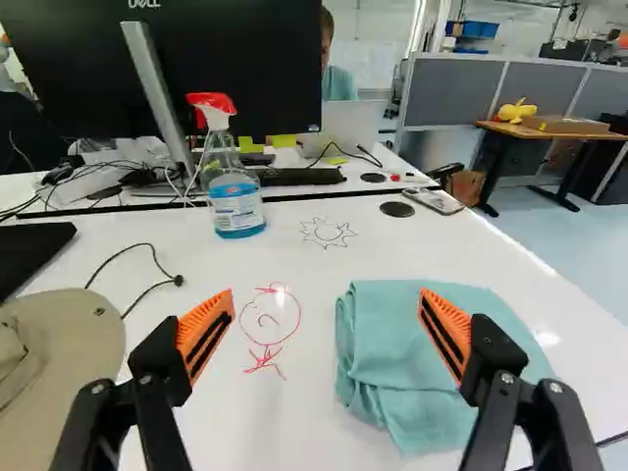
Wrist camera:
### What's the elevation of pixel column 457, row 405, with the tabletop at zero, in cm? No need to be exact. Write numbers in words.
two centimetres

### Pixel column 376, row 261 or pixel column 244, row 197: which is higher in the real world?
pixel column 244, row 197

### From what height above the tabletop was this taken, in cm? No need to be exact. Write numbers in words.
twenty-eight centimetres

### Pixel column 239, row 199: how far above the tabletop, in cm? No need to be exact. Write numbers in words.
nine centimetres

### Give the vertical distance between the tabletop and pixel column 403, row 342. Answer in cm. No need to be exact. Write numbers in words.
two centimetres

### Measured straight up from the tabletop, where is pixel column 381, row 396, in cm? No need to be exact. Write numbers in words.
two centimetres

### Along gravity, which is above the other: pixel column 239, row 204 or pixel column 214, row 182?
pixel column 214, row 182

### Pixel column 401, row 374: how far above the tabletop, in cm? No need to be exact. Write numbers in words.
two centimetres

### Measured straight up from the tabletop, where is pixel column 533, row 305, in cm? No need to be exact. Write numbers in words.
zero centimetres

